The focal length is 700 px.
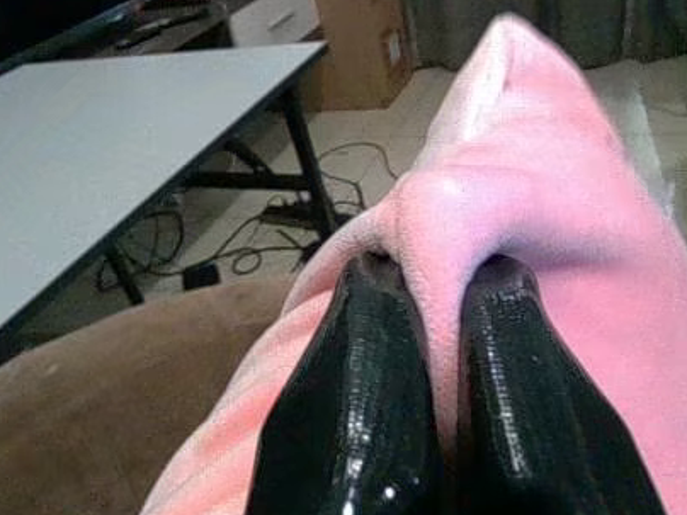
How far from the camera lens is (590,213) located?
0.379 ft

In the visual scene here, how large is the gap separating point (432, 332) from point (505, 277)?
0.48 inches

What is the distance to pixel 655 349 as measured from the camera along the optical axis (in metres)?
0.115

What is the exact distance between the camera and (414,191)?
0.090 metres

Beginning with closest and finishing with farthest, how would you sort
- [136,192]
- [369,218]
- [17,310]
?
[369,218] → [17,310] → [136,192]

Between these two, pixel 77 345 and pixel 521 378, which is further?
pixel 77 345

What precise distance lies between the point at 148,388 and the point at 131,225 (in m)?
0.258

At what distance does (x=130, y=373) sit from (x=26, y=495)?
109mm

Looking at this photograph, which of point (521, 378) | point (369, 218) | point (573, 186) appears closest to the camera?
point (521, 378)

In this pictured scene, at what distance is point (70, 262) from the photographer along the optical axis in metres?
0.697

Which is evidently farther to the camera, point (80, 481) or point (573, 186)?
point (80, 481)

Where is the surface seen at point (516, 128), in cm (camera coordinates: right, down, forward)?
(3.6, -2.7, 14.2)

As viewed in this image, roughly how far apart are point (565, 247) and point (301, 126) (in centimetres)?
99.1

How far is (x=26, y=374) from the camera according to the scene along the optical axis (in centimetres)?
56.4

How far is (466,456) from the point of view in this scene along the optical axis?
2.72 inches

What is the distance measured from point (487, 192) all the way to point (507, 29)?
0.106 m

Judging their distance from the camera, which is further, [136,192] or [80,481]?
[136,192]

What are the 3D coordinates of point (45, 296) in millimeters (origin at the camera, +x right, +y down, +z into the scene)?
(-281, 36, 668)

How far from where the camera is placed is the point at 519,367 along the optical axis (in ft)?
0.223

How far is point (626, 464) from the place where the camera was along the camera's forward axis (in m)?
0.063

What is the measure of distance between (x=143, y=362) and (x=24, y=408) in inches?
3.49

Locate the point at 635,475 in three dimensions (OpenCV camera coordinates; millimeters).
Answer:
(26, 20, 63)

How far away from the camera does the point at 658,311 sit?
11.9 cm
